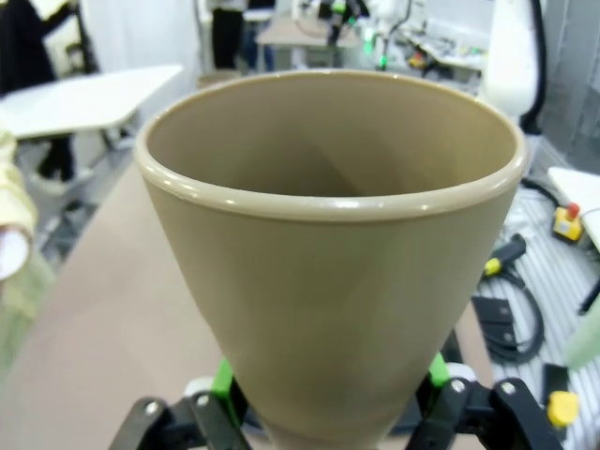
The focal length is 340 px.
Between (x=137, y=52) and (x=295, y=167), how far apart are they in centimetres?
349.5

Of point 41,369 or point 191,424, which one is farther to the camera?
point 41,369

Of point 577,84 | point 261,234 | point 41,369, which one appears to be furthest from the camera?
point 577,84

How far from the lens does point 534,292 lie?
1.996ft

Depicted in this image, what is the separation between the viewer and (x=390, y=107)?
0.097 meters

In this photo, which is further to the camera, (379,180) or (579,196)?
(579,196)

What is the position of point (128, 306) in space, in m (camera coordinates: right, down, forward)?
(-0.221, 0.097, 0.396)

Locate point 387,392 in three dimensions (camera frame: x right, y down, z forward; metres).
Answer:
(0.023, 0.042, 0.081)

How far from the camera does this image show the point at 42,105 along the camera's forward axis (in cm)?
104.8

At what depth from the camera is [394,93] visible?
9.4 centimetres

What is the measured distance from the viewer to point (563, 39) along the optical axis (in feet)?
7.696

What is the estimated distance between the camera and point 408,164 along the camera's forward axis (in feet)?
0.336

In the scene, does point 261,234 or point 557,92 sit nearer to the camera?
point 261,234

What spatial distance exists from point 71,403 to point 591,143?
3.795 meters

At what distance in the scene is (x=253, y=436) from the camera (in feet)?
0.952

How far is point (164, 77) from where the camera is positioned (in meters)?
1.153

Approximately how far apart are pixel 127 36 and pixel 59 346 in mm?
3257

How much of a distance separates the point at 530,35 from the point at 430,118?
0.638 metres

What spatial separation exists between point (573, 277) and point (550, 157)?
271.3cm

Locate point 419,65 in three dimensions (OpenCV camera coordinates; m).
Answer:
(0.720, -1.007, 1.832)

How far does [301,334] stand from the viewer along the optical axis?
61 mm

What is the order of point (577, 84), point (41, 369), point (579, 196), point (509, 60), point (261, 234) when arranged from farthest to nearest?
point (577, 84) > point (579, 196) > point (509, 60) > point (41, 369) > point (261, 234)

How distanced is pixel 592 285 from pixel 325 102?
0.897 meters
